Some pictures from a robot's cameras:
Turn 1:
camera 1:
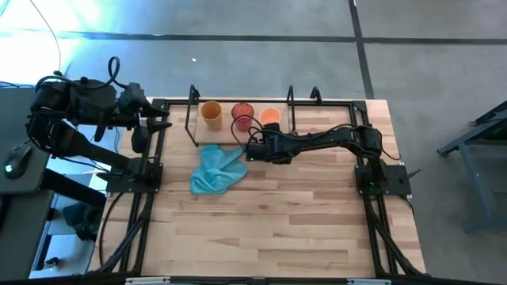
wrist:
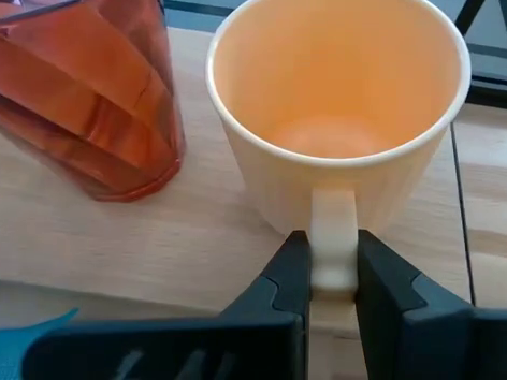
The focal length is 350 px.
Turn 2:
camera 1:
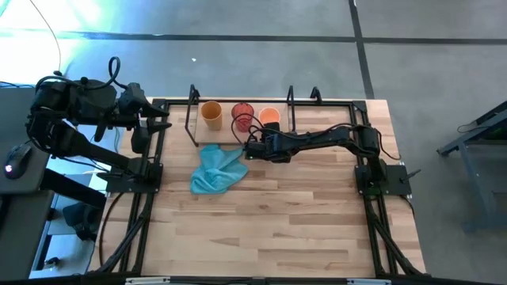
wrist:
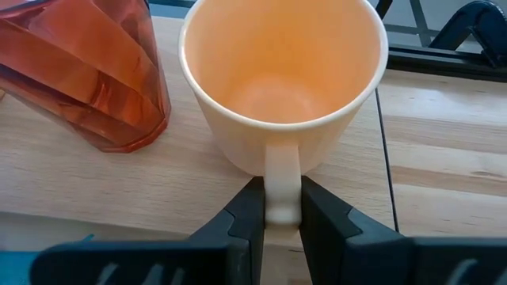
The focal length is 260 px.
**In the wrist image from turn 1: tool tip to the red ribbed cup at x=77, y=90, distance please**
101 mm

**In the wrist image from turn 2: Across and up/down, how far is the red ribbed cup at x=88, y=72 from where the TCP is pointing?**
87 mm left / 45 mm up

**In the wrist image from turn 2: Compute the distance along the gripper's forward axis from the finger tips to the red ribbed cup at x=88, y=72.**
22 mm

